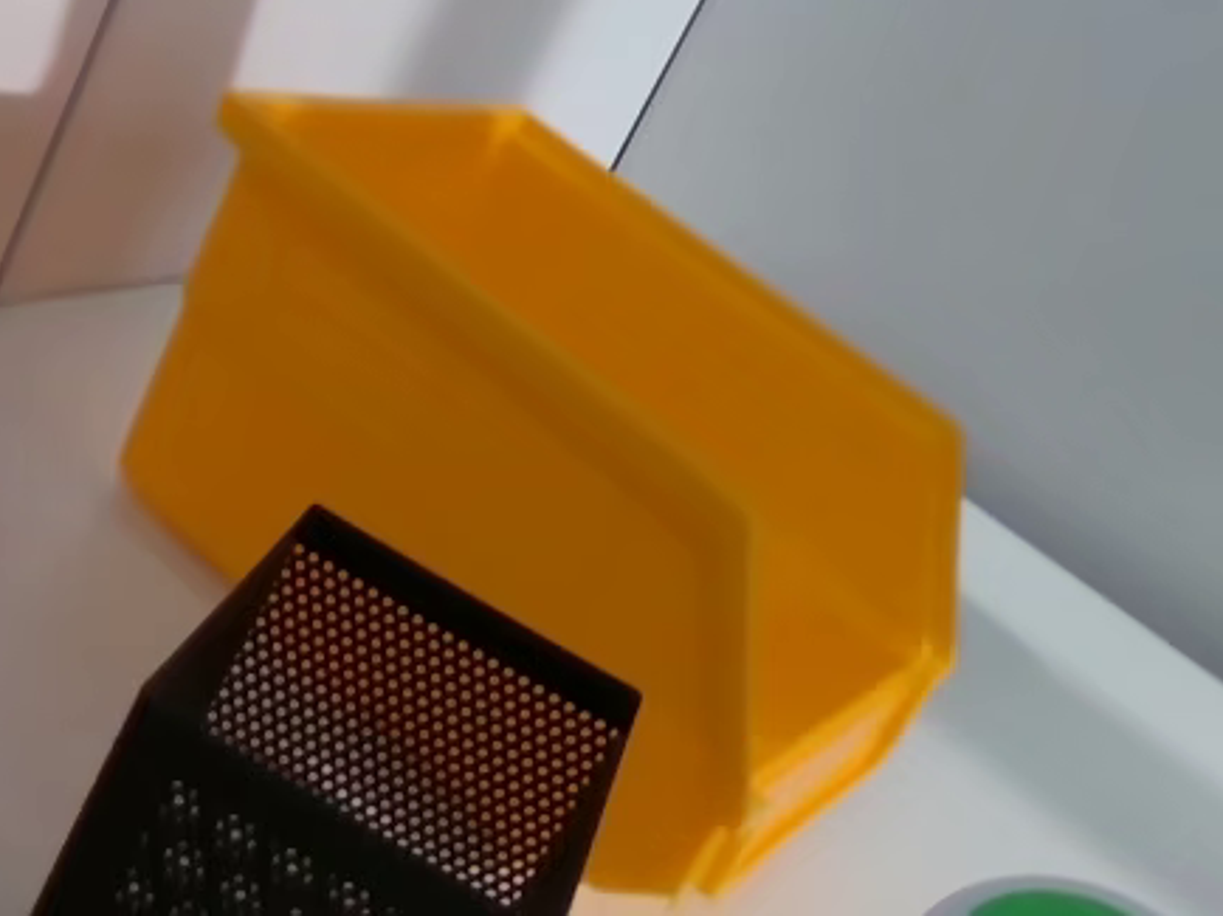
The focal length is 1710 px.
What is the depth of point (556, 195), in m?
0.547
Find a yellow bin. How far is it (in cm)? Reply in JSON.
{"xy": [455, 339], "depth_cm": 41.5}
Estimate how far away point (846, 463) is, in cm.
50.4
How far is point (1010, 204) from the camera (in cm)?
82.1
